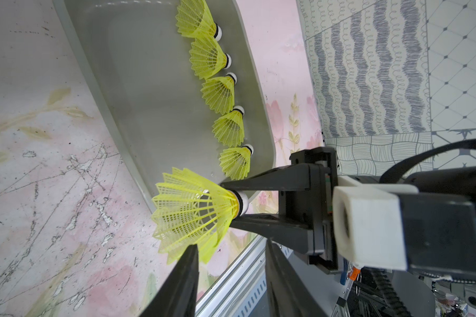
| the neon yellow shuttlecock located at (198, 208) observed depth (centimetres) | 13.8 |
| hand lateral shift for the neon yellow shuttlecock located at (198, 208) (centimetres; use signs: + is right) | -2.6 |
